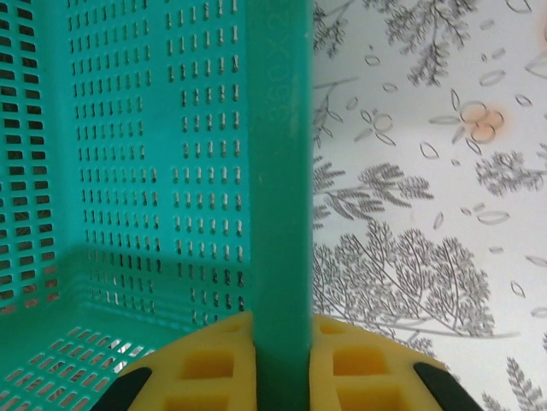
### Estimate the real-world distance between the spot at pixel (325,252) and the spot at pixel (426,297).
approximately 5.2 cm

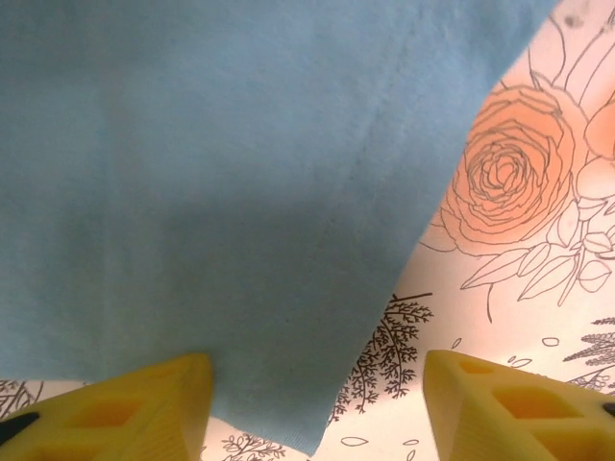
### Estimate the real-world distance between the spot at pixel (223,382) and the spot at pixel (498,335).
approximately 7.7 cm

